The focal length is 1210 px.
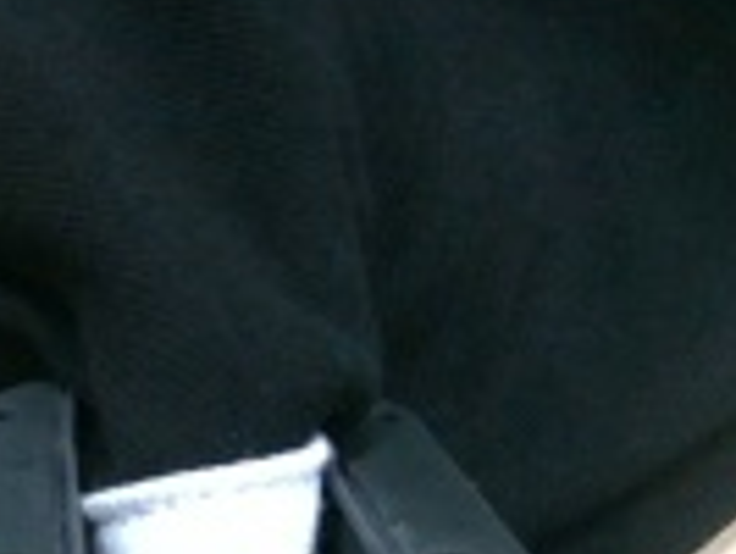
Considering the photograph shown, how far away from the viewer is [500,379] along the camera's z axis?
0.154 metres

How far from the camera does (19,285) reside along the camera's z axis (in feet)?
0.411

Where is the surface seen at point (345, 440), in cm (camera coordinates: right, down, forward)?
(-0.2, 1.5, 10.8)

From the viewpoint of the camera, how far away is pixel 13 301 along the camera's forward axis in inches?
4.95

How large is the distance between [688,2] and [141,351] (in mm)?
131

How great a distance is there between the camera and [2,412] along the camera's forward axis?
0.108m

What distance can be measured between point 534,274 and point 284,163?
4.6cm

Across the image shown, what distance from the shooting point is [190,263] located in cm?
12.0

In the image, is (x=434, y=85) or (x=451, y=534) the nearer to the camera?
(x=451, y=534)

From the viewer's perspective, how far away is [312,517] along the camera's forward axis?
100 millimetres

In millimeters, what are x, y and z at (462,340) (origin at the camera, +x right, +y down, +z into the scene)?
(11, 8, 157)

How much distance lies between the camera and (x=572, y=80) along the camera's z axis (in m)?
0.197

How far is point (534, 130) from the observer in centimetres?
18.6

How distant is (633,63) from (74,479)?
13.5 centimetres

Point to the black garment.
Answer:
[157,69]

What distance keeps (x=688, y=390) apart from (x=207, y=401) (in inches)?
2.95

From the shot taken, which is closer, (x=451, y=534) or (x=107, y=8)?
(x=451, y=534)

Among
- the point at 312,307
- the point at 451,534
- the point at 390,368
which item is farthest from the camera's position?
the point at 390,368
